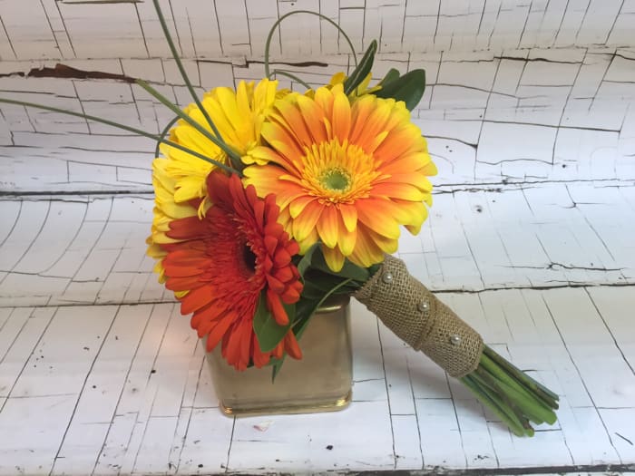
**Between the burlap ribbon wrap located at 421,318 and the red gerbera daisy located at 234,269, how far is it, in cm? A rough figure will do.**
13

**Could you work out the distance between the yellow gerbera daisy located at 344,173 and the gold metallic vase located at 294,374, in cm? A rough figure will do.**
15

**Identify whichever of the gold metallic vase located at 294,374 and the surface at 473,28 lies farther from the camera.**
surface at 473,28

**i need the depth for the burlap ribbon wrap
Measure in cm. A rough figure will do.**
53

**Is the yellow gerbera daisy located at 344,173 set back farther from the camera than the surface at 122,84? Reply YES or NO.**
NO.

**What's the distance between the surface at 473,28 and the surface at 397,316, in cm? A rough figure will do.**
28

**Give me the range from the camera to the red gerbera daisy located at 234,269. Measure in cm. A rough figure will do.**
47

